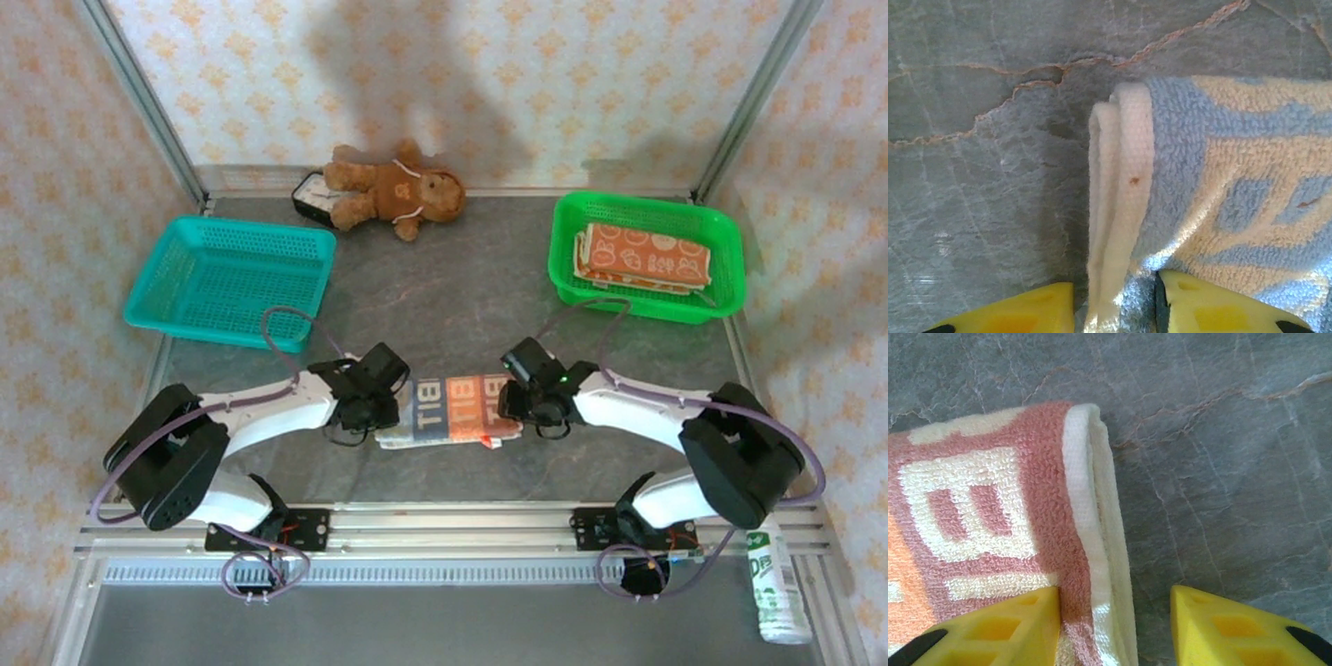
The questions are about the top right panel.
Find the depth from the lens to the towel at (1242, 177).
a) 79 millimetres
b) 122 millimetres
a
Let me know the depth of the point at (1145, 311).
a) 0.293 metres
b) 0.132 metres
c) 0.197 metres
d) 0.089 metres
d
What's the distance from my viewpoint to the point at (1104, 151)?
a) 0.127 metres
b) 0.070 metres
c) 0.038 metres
b
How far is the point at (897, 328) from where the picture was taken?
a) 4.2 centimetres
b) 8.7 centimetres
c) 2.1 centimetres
b
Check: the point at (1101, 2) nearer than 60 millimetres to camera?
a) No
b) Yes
a
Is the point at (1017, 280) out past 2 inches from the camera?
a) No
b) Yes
b
